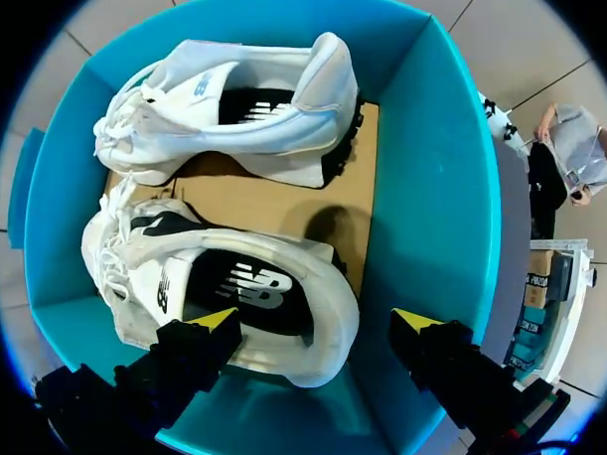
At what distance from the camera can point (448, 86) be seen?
7.1 cm

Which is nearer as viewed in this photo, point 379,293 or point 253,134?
point 253,134

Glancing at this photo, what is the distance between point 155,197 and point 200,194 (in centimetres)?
6.4

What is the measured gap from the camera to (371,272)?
0.563ft

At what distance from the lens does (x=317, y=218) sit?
0.19m

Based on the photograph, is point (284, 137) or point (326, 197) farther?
point (326, 197)

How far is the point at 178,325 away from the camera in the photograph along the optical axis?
72 millimetres

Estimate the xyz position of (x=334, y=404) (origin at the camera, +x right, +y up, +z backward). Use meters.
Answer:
(0.020, -0.129, -0.111)

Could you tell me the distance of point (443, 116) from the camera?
0.264 feet

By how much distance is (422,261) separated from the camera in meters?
0.10

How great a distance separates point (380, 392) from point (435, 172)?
0.14 m

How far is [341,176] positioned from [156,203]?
0.589ft

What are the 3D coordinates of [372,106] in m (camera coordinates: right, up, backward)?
(0.074, 0.136, -0.197)

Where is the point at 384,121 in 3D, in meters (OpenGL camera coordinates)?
(0.077, 0.104, -0.174)

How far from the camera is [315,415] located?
98 millimetres

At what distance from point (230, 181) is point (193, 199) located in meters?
0.05

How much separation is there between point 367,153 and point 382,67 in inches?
3.61

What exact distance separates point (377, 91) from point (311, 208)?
0.14 meters

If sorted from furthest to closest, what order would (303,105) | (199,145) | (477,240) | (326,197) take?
(326,197) → (199,145) → (303,105) → (477,240)

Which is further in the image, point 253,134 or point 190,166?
point 190,166

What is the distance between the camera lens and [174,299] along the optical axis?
0.09m

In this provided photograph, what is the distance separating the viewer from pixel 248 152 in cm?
12.9

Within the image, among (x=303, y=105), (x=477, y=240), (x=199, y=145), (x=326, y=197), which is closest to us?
(x=477, y=240)
